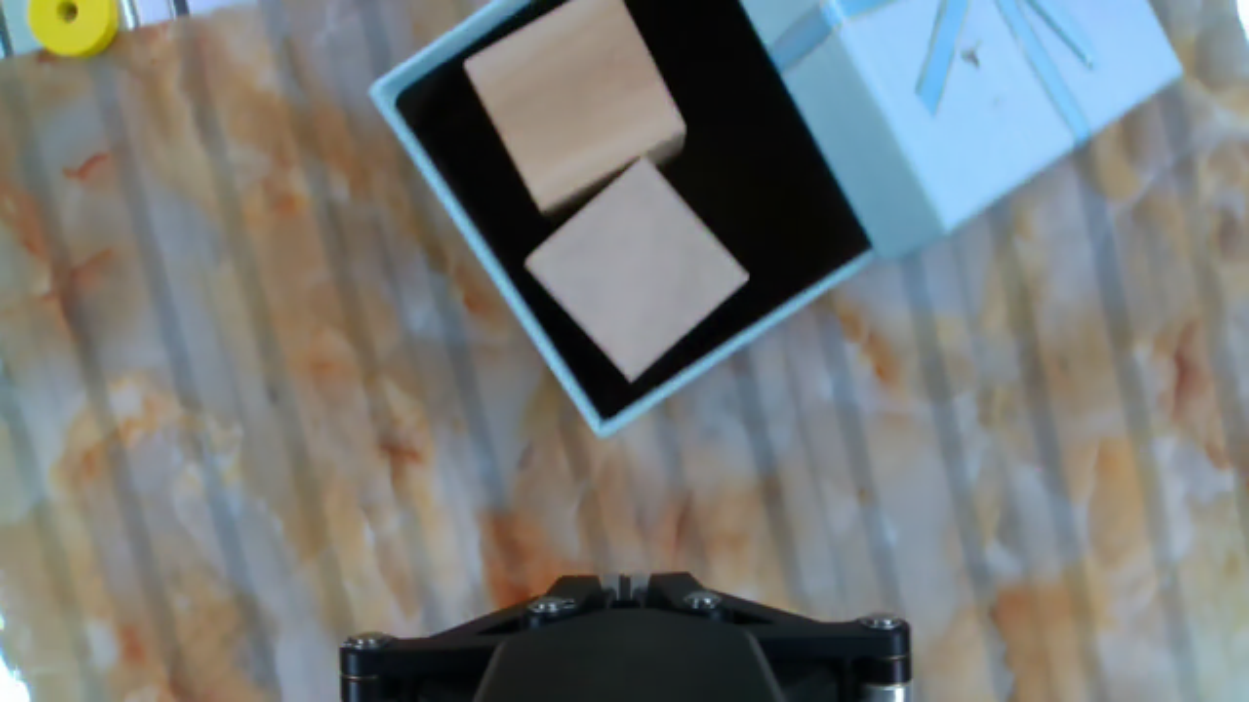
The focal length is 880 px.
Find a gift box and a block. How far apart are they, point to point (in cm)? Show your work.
Gift box: at (879, 110), depth ≈ 27.7 cm
Block: at (566, 78), depth ≈ 31.3 cm
Offset in the image plane ≈ 10.3 cm
Depth offset = 31.3 - 27.7 = 3.6 cm
Total distance = sqrt(offset in the image plane^2 + depth offset^2) = sqrt(10.3^2 + 3.6^2) = 10.9 cm
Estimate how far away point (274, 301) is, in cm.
38.3
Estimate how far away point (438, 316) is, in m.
0.38
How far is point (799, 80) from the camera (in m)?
0.29
